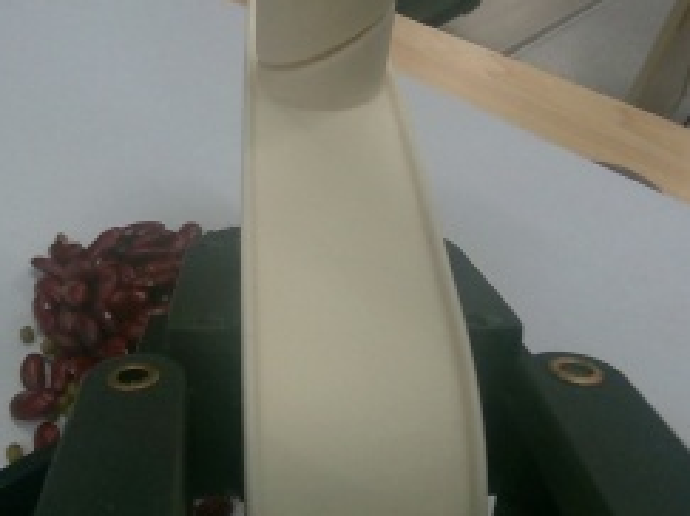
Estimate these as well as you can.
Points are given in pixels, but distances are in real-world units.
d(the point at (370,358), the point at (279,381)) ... 0.4 inches
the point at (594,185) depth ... 10.3 inches
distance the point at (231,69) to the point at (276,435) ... 10.2 inches
